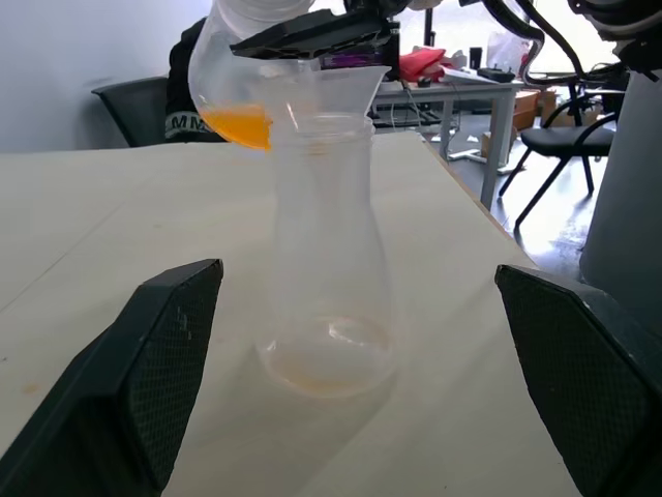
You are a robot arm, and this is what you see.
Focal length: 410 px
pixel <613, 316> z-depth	66 mm.
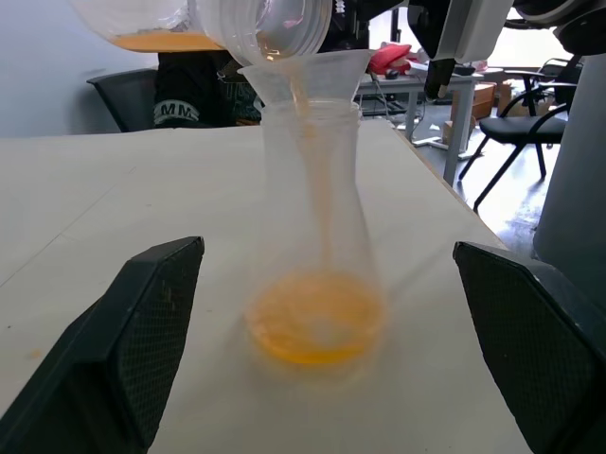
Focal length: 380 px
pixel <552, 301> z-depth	65 mm.
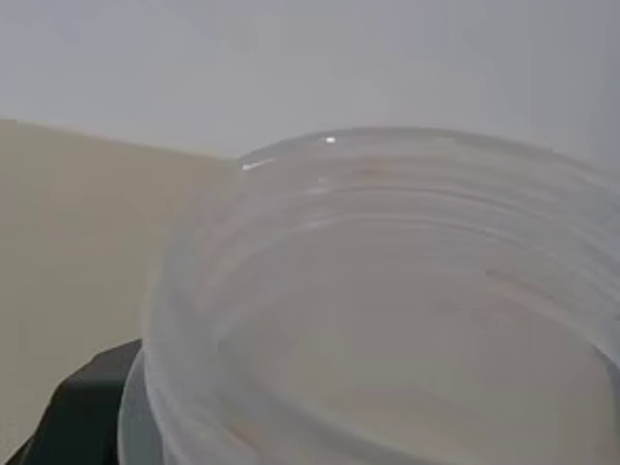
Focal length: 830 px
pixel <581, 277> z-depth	83 mm.
